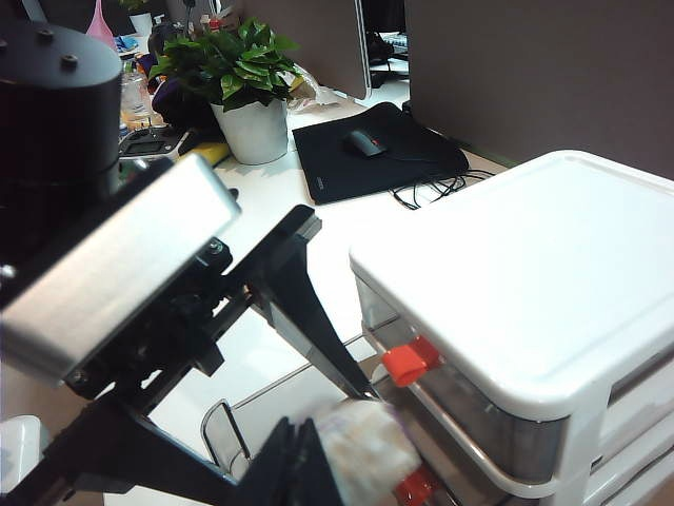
Looking through the camera, the spot at (440, 241) is about 23.7 centimetres away.
The spot at (613, 150) lies at roughly 62.2 centimetres from the camera.
The direct distance between the spot at (284, 328) and the spot at (389, 62) works out to 142.6 centimetres.
